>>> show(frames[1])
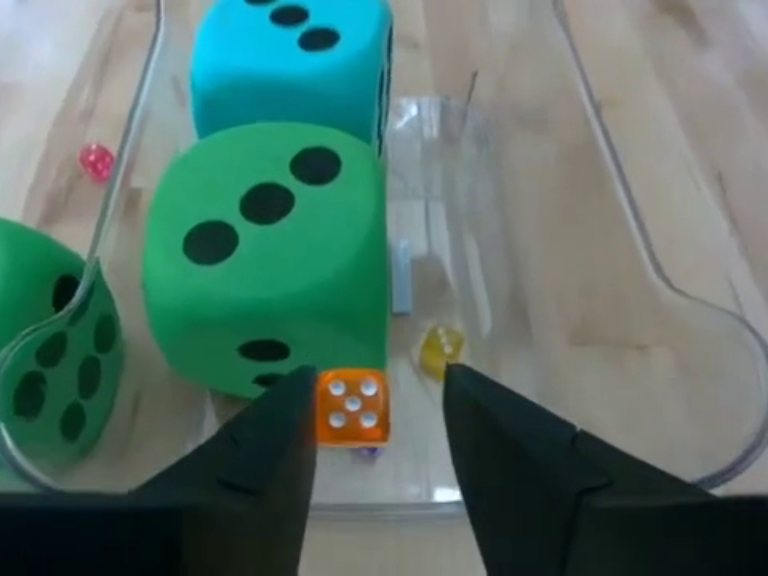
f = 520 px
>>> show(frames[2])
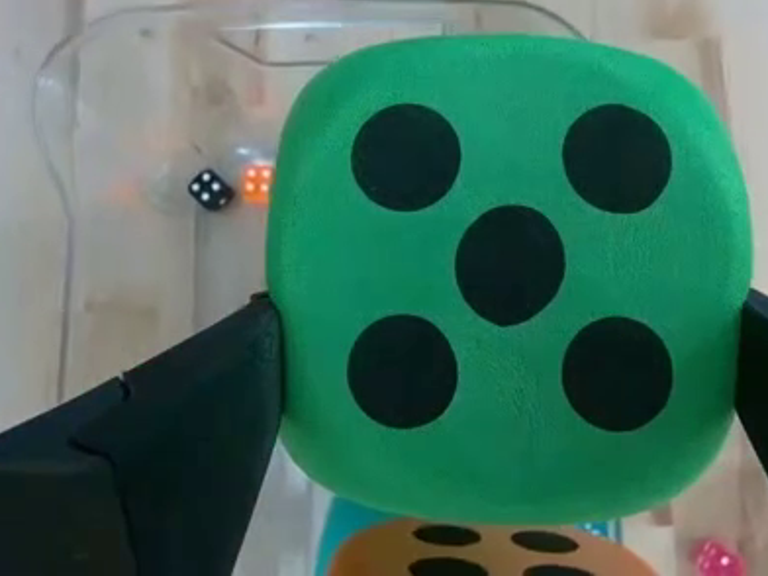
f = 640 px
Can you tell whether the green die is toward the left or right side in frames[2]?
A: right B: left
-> A: right
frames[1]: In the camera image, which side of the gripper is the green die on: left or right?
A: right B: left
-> B: left
